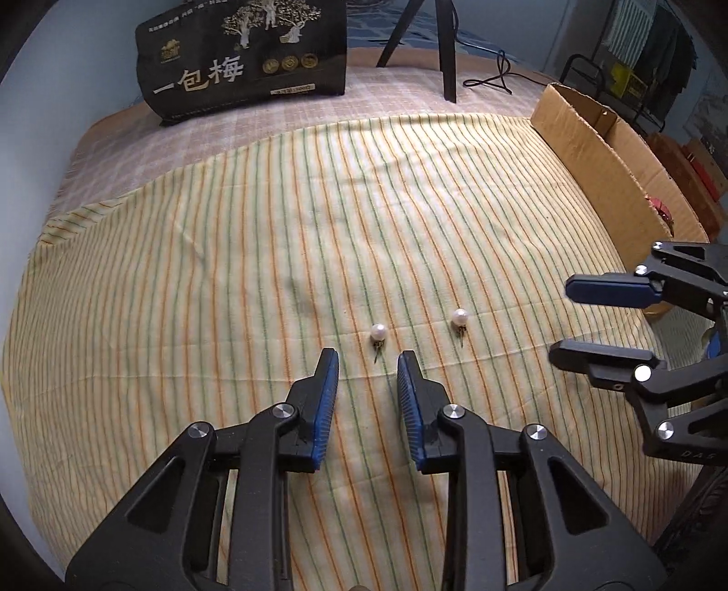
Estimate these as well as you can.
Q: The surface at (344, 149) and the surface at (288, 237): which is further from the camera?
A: the surface at (344, 149)
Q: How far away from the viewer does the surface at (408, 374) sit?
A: approx. 10.2 cm
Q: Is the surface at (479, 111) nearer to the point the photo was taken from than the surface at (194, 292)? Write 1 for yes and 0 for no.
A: 0
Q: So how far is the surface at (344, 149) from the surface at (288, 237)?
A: approx. 9.0 cm
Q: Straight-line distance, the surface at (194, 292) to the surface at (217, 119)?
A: approx. 20.2 cm
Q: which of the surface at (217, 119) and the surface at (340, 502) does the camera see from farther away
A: the surface at (217, 119)
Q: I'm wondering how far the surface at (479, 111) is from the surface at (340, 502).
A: approx. 36.6 cm
